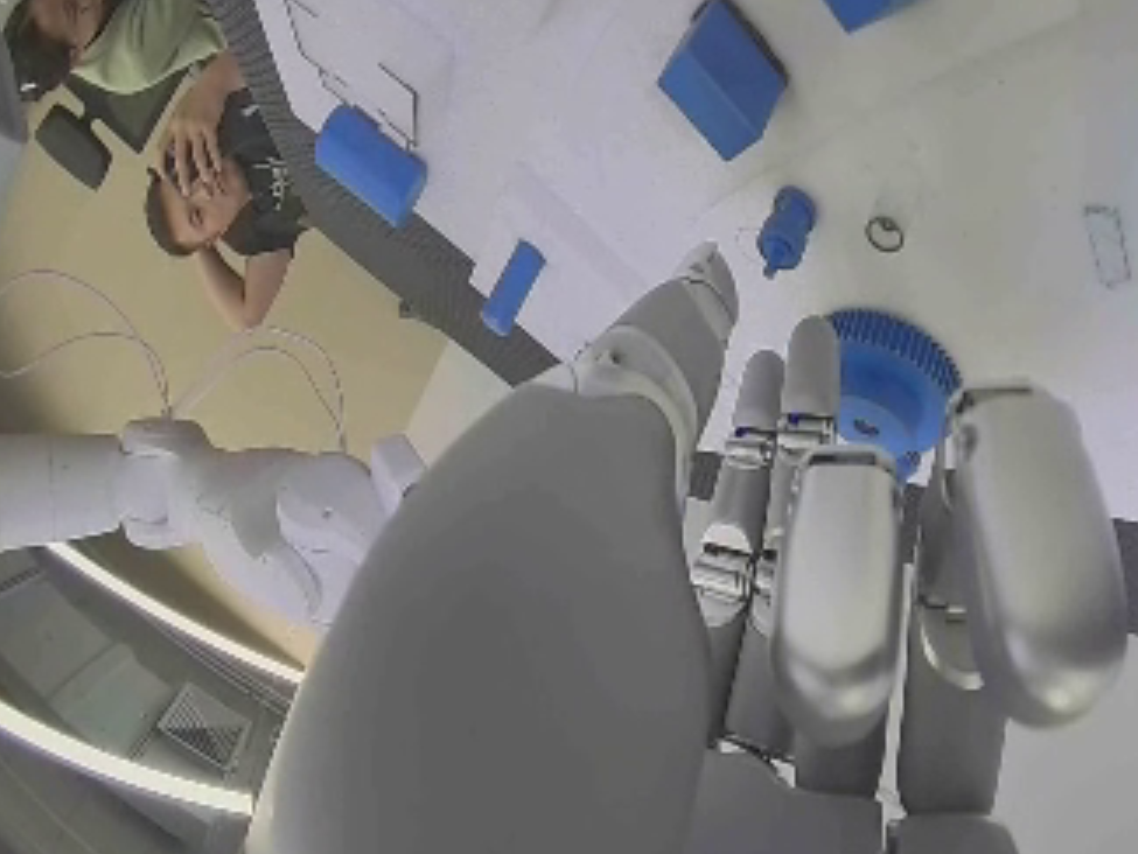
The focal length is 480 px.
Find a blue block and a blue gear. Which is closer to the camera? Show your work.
Blue block: at (719, 78), depth ≈ 7.9 cm
Blue gear: at (894, 379), depth ≈ 14.1 cm
Compare the depths: 7.9 < 14.1
Closer to the camera: blue block
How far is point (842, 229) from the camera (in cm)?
12.0
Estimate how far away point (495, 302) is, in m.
0.206
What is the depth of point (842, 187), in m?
0.108
